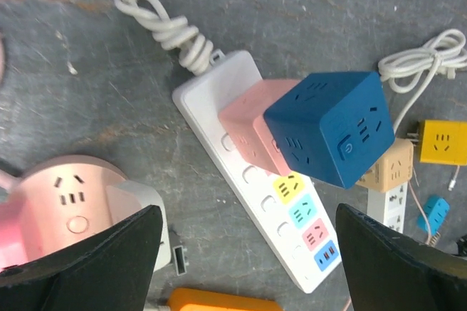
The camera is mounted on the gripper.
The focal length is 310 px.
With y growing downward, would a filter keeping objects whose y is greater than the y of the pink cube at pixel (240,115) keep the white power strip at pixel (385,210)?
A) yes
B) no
A
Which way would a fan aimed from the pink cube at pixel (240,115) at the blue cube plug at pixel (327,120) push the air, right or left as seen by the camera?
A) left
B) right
B
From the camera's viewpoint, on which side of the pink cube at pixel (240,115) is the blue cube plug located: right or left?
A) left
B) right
B
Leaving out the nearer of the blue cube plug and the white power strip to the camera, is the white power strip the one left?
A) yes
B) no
A
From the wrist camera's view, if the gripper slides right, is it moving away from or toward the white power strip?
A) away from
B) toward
B
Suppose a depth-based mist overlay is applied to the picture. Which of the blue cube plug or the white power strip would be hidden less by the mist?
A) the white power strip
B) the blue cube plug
B
